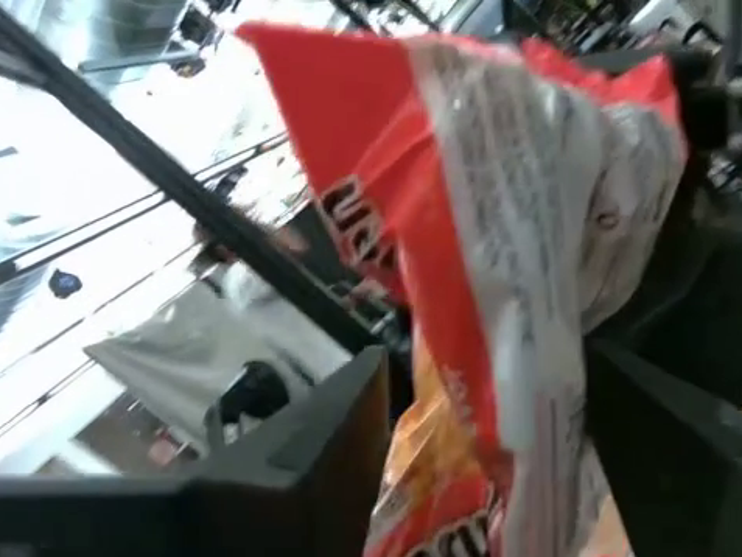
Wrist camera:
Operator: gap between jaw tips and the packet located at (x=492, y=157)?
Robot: The packet located at (x=492, y=157) sits 4.4cm from the gripper's fingertips.
